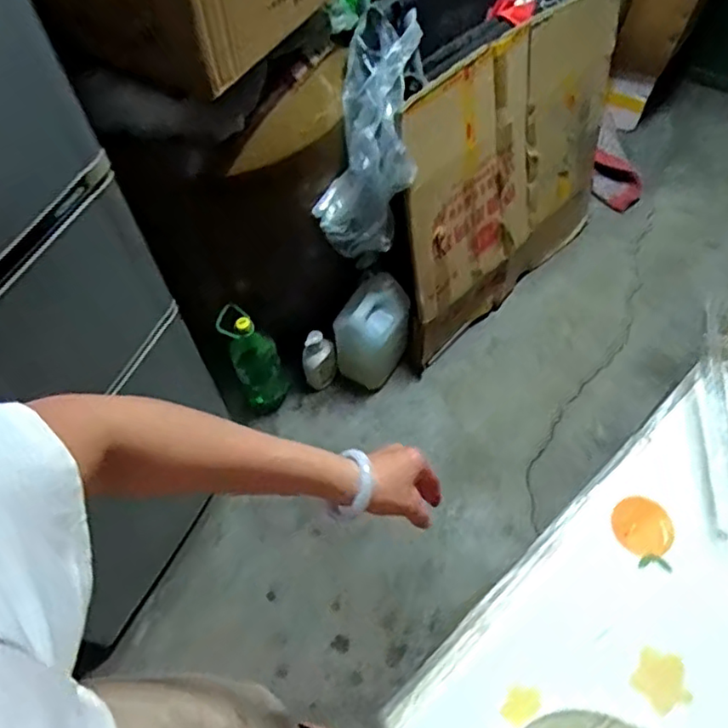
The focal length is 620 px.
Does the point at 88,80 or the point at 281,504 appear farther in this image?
the point at 281,504

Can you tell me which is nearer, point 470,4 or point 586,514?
point 586,514

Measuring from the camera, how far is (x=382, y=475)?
51.1 centimetres

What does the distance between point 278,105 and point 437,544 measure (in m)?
0.893

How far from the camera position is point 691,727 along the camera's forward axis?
1.613 feet

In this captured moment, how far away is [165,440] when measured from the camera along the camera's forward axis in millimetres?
406

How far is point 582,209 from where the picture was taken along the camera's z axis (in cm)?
158.8

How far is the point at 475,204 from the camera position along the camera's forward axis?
4.260 feet

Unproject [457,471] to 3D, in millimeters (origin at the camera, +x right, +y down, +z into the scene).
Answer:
(205, 237, 1359)

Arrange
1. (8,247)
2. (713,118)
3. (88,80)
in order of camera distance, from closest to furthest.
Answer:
1. (8,247)
2. (88,80)
3. (713,118)

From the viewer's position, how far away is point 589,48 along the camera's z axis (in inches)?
51.92

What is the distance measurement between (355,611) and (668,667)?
0.801 metres

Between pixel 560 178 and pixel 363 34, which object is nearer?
pixel 363 34

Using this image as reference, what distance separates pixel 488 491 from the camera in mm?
1348

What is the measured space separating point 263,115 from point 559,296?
0.918 m

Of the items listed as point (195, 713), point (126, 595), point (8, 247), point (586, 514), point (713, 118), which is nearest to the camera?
point (195, 713)

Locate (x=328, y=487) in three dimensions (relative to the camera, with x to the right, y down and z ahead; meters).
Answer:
(-0.028, 0.100, 0.498)

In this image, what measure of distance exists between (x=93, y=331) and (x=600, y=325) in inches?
46.36

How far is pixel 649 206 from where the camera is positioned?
5.649 ft

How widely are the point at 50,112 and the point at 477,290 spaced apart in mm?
1008

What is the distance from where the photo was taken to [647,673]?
511mm

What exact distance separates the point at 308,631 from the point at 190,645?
243 millimetres

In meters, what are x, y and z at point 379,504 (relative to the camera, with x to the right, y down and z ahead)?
(0.013, 0.115, 0.507)
